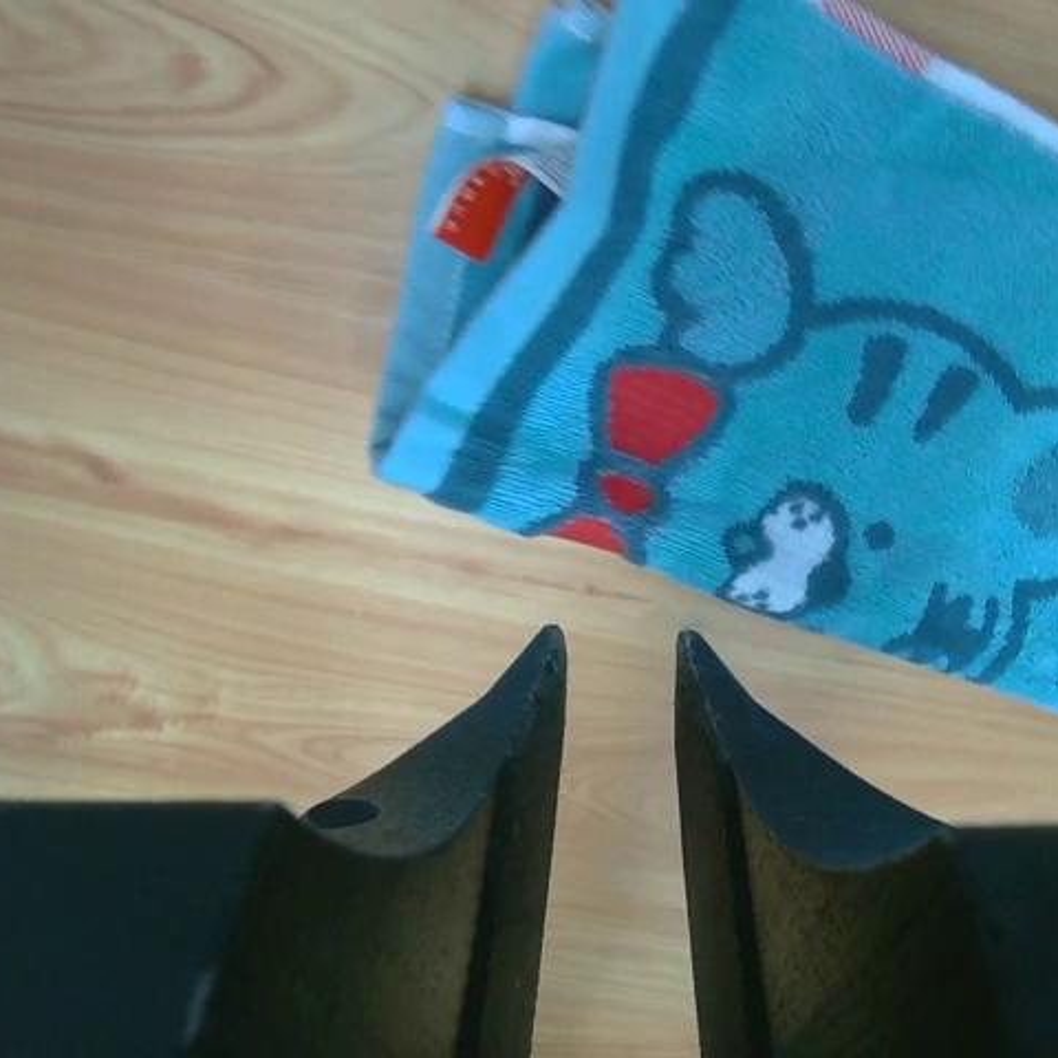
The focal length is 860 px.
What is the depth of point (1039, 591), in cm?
24.4
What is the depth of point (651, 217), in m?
0.196
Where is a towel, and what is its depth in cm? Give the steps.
Pixel: (854, 351)
Edges: (807, 626), (987, 85)
Apparent size = √((987 − 807)² + (626 − 85)²) = 570 px
Real size ≈ 13.9 cm
Depth = focal length × real size ÷ apparent size = 860 × 13.9 ÷ 570 = 21.0 cm
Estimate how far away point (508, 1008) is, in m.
0.075
